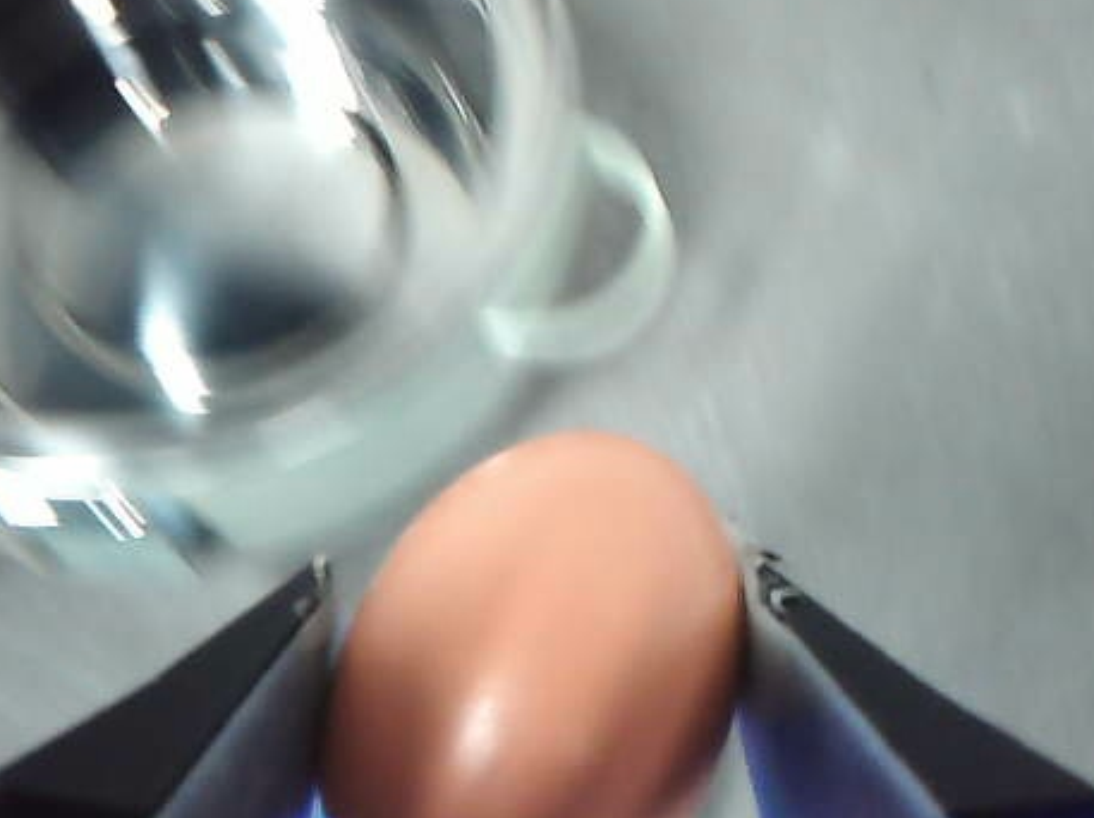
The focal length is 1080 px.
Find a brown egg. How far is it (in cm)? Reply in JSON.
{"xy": [542, 668], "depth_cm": 10.1}
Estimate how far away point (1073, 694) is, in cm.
39.0
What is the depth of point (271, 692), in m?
0.10
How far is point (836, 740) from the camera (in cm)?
9.6
